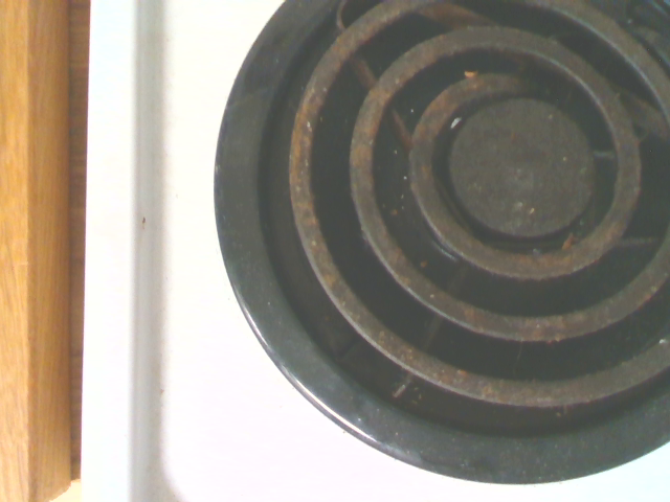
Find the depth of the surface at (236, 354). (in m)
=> About 0.201 m.
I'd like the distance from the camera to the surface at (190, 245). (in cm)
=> About 20.4 cm.
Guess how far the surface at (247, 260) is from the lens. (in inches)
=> About 7.1 in.
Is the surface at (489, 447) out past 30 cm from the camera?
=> No.
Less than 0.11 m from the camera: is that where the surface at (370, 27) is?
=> No.
